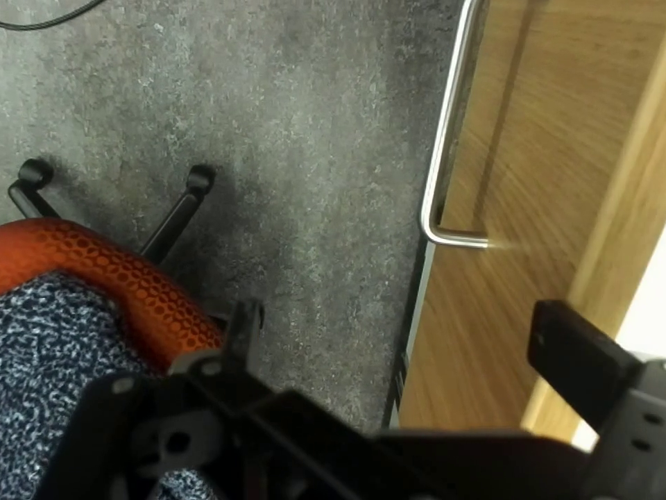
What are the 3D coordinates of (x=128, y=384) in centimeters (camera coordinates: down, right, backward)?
(2.8, -4.3, -10.5)

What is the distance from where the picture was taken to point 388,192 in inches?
40.86

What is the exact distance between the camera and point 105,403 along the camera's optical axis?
0.323 ft

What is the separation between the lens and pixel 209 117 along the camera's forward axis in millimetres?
987

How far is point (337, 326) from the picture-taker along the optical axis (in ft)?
3.871

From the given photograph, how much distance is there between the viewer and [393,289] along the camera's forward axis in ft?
3.718

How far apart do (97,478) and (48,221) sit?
0.570 m

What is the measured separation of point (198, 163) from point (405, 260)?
480 millimetres

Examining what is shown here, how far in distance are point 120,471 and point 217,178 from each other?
995 millimetres

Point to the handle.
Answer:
(442, 142)

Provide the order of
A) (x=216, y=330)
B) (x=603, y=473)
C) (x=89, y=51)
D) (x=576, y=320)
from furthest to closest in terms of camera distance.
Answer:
(x=89, y=51) > (x=216, y=330) > (x=576, y=320) > (x=603, y=473)

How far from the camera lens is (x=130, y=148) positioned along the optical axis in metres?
1.018

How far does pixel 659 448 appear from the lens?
0.087 m

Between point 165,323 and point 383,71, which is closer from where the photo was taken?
point 165,323

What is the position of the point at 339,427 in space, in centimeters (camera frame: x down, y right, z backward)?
(3.1, 0.1, -8.9)

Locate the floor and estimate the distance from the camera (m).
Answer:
[299,138], 0.999 m

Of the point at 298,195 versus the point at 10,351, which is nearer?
the point at 10,351

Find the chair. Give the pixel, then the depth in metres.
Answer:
[76,246], 0.562 metres

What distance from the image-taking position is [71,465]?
83 millimetres

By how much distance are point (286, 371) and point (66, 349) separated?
760 mm
